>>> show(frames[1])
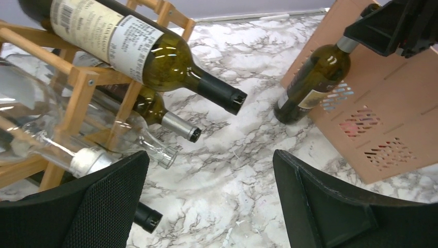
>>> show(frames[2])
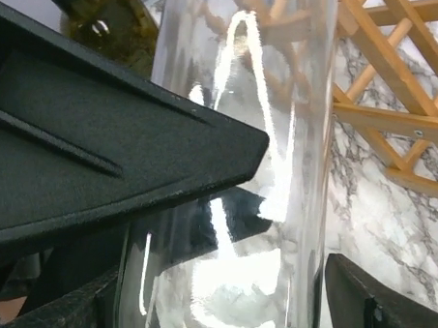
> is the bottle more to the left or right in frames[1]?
Left.
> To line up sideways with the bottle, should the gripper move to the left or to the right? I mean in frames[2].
Left.
